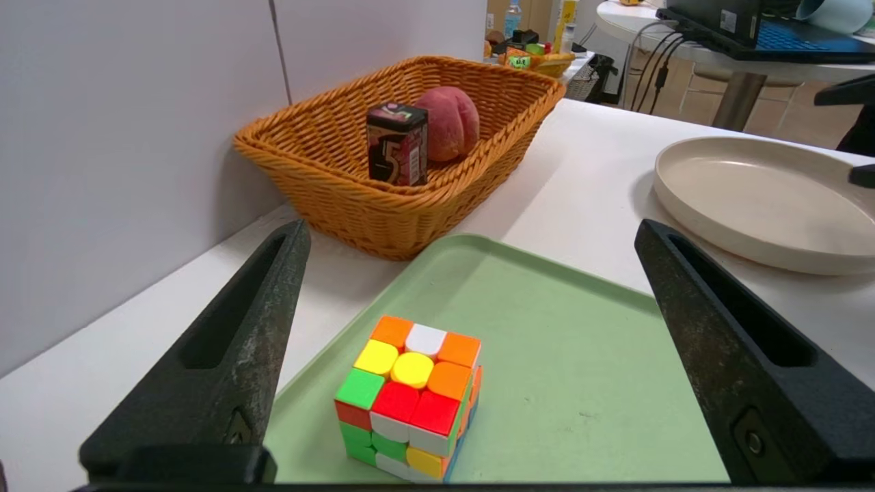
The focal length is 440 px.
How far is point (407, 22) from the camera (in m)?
0.514
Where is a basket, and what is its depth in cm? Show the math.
Location: (305, 142)
Edges: (293, 205), (560, 98)
Size in pixels = √((560 − 293)² + (205 − 98)²) = 288 px
Actual size ≈ 26.8 cm
Depth = focal length × actual size / size in pixels = 440 × 26.8 / 288 = 40.9 cm
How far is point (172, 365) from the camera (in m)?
0.074
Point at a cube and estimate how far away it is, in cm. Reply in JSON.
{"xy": [408, 391], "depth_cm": 20.0}
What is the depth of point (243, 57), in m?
0.351
